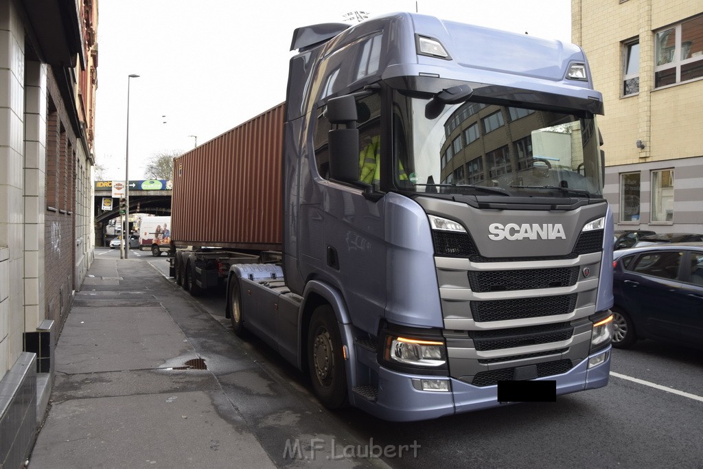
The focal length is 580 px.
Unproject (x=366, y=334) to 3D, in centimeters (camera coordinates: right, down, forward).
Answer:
(12, 77, 449)

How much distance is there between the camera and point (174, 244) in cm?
1752

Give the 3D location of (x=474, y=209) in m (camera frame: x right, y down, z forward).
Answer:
(0.85, -0.18, 4.04)

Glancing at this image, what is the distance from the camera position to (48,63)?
19.4ft

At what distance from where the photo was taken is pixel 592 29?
1928 centimetres

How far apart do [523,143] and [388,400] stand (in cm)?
218

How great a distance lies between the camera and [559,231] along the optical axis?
4301 mm

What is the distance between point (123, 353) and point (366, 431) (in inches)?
146

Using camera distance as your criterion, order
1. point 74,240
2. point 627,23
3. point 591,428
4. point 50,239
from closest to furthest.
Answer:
1. point 591,428
2. point 50,239
3. point 74,240
4. point 627,23

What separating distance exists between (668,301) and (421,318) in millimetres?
4383

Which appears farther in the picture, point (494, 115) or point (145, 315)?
point (145, 315)

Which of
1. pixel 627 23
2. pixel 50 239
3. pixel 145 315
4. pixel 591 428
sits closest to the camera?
pixel 591 428

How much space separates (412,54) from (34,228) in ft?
11.9

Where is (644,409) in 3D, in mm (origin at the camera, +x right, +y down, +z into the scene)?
(2619, 1566, 5203)

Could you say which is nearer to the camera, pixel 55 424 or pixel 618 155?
pixel 55 424

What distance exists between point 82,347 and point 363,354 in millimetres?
4698

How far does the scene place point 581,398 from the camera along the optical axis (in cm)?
549

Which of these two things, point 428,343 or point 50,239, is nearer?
point 428,343

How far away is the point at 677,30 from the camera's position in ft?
54.6

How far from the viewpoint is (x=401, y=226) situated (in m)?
4.00

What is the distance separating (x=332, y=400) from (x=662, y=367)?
412cm

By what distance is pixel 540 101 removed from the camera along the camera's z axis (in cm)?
462

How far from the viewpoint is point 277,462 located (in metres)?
4.11
